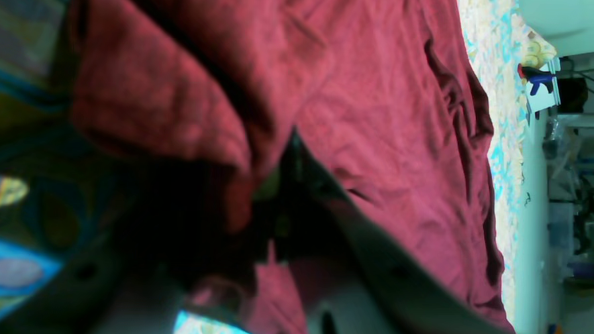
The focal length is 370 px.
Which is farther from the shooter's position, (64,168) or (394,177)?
(394,177)

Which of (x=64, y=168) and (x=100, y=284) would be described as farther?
(x=64, y=168)

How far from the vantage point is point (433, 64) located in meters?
0.360

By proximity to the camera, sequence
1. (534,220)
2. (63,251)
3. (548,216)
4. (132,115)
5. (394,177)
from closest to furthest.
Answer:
(132,115), (63,251), (394,177), (534,220), (548,216)

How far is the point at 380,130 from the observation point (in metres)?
0.285

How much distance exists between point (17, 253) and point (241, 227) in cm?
6.4

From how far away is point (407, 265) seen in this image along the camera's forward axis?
0.070 m

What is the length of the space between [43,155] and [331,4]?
184 mm

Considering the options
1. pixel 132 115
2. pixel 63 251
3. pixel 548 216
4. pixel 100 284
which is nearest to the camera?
pixel 100 284

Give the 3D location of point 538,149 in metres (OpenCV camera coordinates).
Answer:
(0.617, -0.048, 1.021)

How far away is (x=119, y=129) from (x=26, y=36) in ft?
0.166

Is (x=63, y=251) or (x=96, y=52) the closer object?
(x=96, y=52)

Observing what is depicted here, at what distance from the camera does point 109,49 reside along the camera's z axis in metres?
0.076

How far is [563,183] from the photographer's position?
1.230 metres

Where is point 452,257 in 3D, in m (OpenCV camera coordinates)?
(0.161, 0.095, 0.410)

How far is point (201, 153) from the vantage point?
0.083 m

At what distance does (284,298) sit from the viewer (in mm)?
159

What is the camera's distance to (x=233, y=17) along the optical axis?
7.9cm

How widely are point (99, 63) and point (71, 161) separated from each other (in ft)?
0.146

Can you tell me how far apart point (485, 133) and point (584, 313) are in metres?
1.645

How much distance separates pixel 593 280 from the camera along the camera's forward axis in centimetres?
153.0

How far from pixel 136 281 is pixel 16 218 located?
0.190ft

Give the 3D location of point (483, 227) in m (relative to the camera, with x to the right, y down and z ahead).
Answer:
(0.233, 0.075, 0.496)
